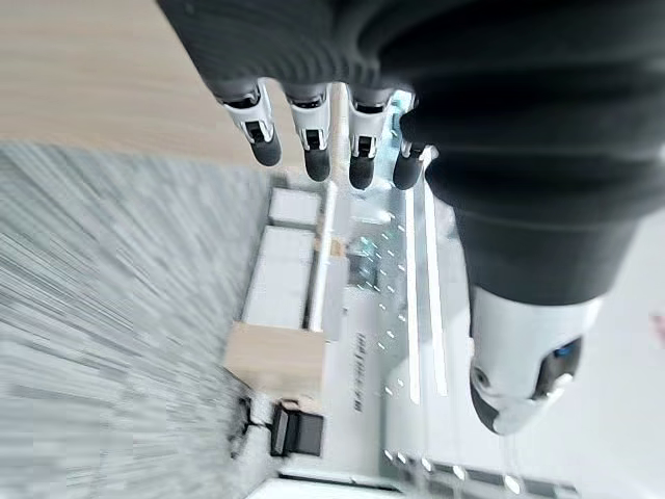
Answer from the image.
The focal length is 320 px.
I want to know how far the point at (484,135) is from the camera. About 11.3 centimeters from the camera.
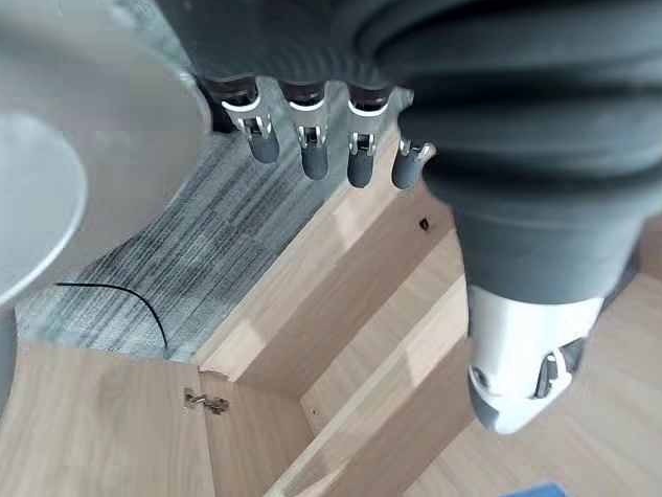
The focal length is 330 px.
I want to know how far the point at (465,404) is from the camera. About 57.9 centimeters from the camera.
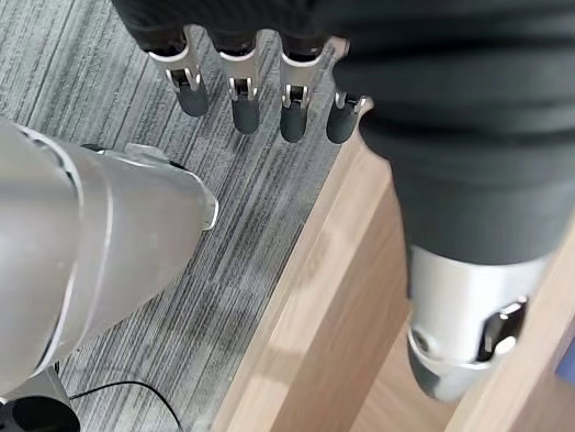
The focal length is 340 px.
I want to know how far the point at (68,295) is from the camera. About 14.5 centimeters from the camera.
